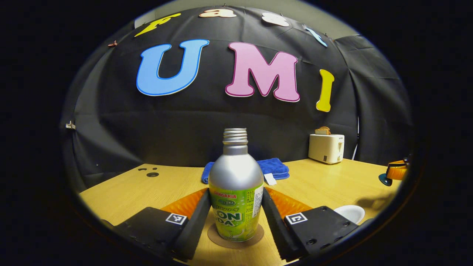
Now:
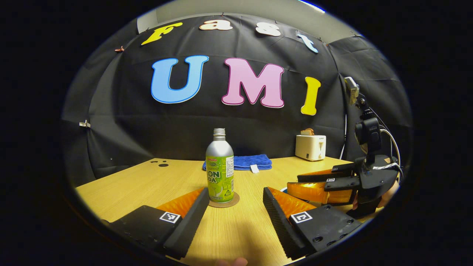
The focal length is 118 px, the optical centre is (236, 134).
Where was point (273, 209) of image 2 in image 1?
on the gripper
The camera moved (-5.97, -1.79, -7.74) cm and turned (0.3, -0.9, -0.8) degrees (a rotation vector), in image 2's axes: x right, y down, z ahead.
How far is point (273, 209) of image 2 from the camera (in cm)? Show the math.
In image 1: it moves with the camera, so can't triangulate
Depth by eye ≈ 8.9 cm
